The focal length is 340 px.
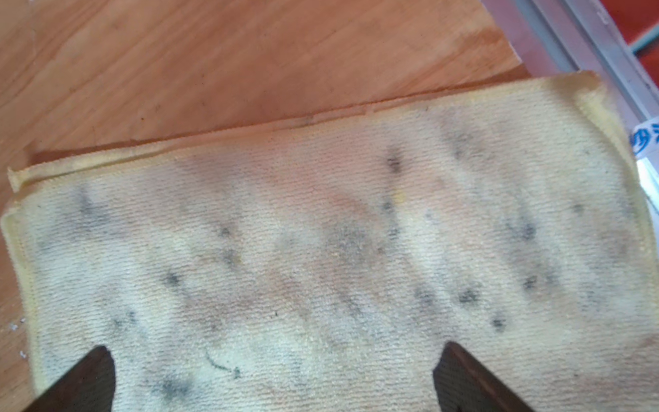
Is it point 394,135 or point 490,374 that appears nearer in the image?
point 490,374

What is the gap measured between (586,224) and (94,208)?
0.779 feet

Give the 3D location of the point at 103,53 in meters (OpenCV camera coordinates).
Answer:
(-0.118, -0.074, 0.154)

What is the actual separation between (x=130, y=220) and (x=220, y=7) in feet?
0.366

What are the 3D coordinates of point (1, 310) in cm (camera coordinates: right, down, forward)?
(-17.4, 5.2, 15.9)

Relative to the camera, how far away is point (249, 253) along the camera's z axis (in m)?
0.167

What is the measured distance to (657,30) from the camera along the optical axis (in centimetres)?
20.6

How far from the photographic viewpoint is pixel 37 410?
6.6 cm

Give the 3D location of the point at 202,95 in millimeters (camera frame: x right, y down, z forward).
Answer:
(-65, -53, 160)

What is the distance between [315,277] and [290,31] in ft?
0.375

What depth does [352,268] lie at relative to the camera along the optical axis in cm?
17.1

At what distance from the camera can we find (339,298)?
0.560 ft

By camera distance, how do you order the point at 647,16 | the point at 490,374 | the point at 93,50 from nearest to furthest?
the point at 490,374
the point at 93,50
the point at 647,16

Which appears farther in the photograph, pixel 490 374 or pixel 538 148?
pixel 538 148

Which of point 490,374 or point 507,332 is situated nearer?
point 490,374

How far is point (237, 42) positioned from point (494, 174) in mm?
138

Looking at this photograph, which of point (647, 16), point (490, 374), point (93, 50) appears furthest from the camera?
point (647, 16)

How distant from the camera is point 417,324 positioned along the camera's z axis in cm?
17.5

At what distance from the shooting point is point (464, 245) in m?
0.172

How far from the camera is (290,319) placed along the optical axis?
169 mm

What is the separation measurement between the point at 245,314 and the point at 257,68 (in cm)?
11.4

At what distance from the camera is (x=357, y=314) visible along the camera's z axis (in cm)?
17.2
